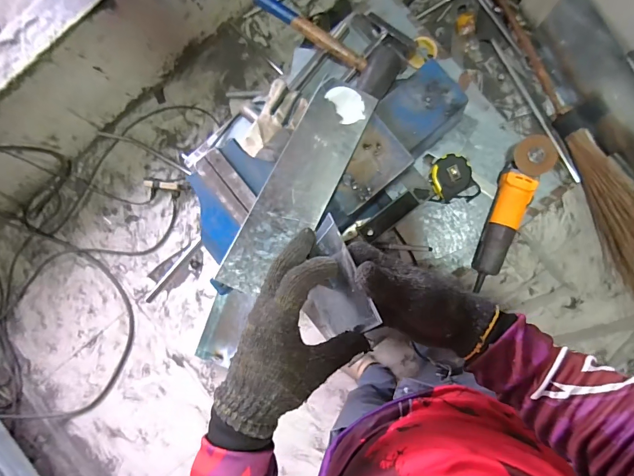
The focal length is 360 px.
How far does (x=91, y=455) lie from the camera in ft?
4.701

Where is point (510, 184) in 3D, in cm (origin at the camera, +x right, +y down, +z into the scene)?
(38.2, -10.3, 68.0)

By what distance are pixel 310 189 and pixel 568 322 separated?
113.4 centimetres

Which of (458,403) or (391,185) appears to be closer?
(458,403)

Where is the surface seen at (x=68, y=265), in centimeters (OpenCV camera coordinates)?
(-95.7, 11.5, 151.9)

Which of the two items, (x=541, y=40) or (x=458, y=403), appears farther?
(x=541, y=40)

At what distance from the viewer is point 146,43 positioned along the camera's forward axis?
1.332 metres

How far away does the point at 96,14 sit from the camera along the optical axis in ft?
3.883

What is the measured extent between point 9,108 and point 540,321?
1.845 meters

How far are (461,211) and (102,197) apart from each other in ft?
4.382

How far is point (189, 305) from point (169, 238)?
0.878ft

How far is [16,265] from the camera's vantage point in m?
1.536

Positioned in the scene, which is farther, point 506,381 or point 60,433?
point 60,433

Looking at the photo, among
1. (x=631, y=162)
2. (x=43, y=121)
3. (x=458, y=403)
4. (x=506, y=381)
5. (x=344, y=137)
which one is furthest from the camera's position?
(x=43, y=121)

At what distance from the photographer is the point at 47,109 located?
1316 mm

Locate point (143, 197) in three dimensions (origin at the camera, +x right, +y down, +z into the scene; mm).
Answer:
(-648, -144, 1470)

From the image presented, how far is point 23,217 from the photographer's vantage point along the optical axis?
5.032 ft

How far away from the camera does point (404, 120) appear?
63.8cm

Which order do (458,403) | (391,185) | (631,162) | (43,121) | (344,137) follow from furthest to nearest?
(43,121) → (631,162) → (391,185) → (344,137) → (458,403)

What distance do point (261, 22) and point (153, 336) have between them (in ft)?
4.093

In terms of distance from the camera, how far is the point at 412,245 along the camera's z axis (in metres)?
0.767

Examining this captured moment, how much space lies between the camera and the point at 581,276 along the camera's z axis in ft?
3.804

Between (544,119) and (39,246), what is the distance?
6.385 feet
